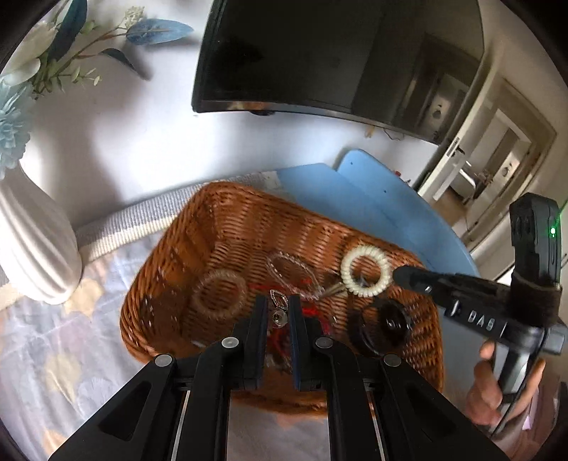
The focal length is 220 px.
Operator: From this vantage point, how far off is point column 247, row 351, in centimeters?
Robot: About 7 cm.
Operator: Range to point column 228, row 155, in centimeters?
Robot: Close to 30 cm.
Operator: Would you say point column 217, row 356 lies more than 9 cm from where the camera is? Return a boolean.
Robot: False
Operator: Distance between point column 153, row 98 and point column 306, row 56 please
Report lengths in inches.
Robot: Straight line: 6 in.
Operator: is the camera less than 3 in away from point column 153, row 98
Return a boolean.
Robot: False
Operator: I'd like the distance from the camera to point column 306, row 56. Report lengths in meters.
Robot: The camera is 0.13 m from point column 306, row 56.
